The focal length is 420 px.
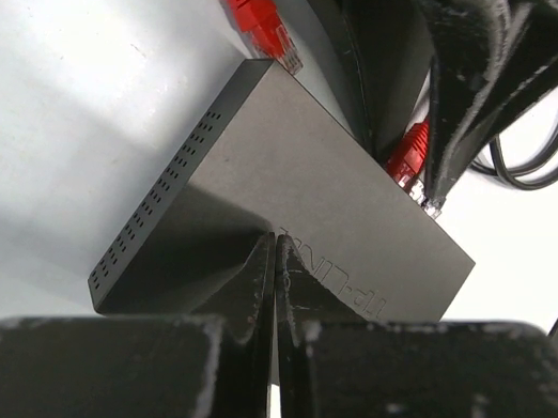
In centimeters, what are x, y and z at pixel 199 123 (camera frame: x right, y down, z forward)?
(-2.9, -3.1, 15.1)

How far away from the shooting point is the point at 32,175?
0.429ft

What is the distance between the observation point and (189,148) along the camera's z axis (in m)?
0.145

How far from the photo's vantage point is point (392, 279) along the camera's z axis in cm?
19.0

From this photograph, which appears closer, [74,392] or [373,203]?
[74,392]

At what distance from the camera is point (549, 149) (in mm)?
270

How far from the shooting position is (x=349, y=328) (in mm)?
34

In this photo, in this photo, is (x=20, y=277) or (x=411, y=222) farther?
(x=411, y=222)

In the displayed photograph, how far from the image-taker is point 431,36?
112mm

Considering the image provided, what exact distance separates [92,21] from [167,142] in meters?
0.044

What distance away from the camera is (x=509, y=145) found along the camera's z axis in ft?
0.817

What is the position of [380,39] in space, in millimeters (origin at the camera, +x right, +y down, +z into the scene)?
(36, -60, 145)

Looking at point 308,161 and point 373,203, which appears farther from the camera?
point 373,203

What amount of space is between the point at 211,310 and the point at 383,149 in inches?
5.06

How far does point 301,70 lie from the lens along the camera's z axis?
0.167 meters

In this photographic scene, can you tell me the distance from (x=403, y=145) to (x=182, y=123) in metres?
0.100

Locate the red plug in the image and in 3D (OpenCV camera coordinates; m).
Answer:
(409,154), at (0.059, -0.025, 0.187)
